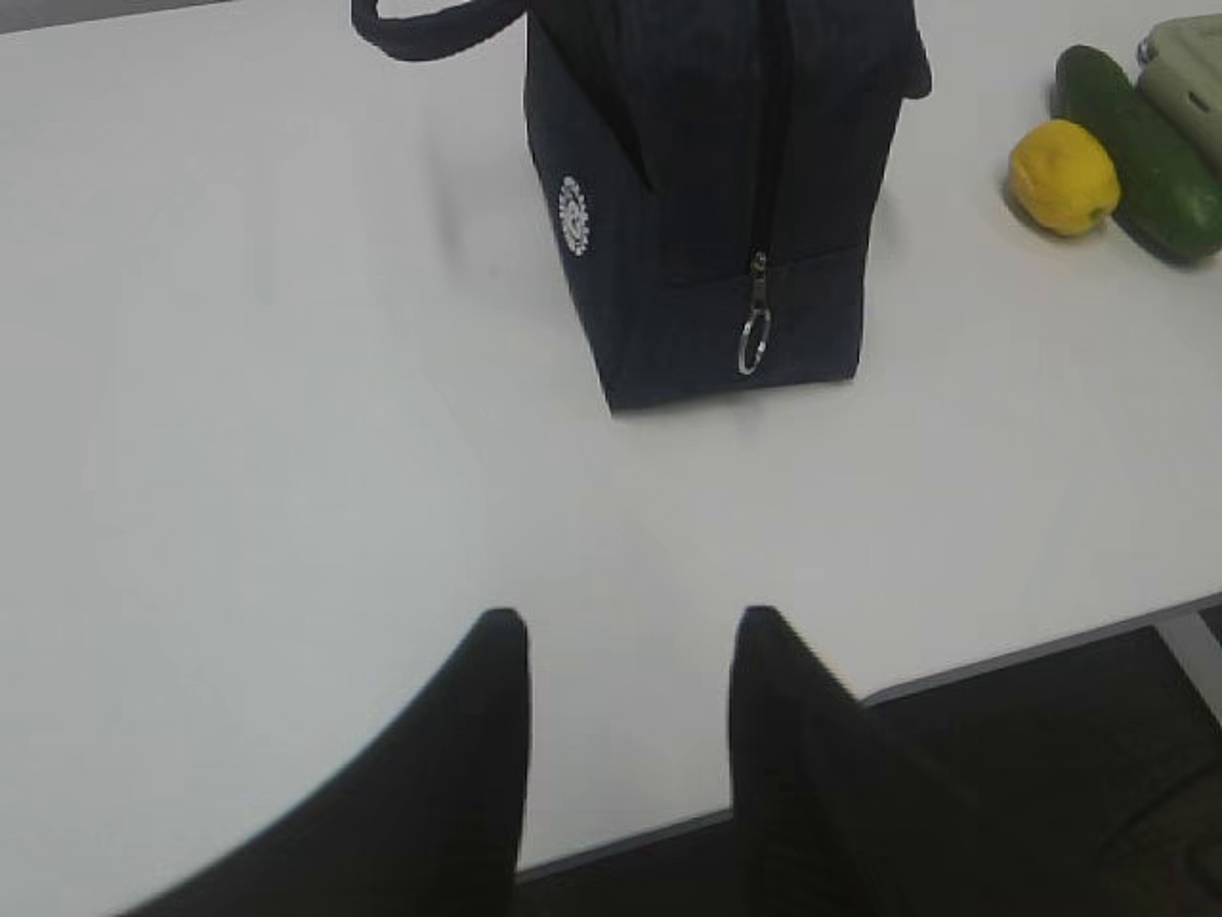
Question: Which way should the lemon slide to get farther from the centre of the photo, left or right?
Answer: right

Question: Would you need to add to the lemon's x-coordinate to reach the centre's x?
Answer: no

